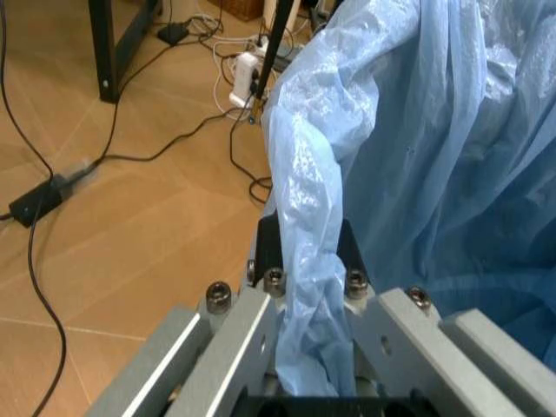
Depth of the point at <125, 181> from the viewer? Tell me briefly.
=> The point at <125, 181> is at a depth of 85.3 cm.
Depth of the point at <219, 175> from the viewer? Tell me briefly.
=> The point at <219, 175> is at a depth of 97.7 cm.
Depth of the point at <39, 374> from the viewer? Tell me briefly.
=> The point at <39, 374> is at a depth of 54.6 cm.
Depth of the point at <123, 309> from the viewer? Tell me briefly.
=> The point at <123, 309> is at a depth of 65.4 cm.
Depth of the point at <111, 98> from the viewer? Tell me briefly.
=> The point at <111, 98> is at a depth of 100.7 cm.
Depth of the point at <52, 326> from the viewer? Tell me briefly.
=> The point at <52, 326> is at a depth of 59.6 cm.
